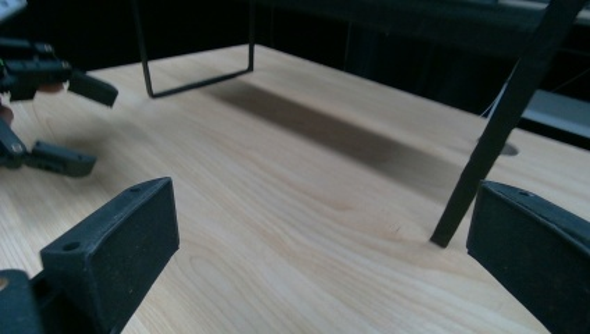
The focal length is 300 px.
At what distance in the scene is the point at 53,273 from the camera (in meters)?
0.056

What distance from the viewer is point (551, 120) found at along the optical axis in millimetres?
1252

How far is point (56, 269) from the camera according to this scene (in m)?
0.055

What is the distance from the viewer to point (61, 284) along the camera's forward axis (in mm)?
56
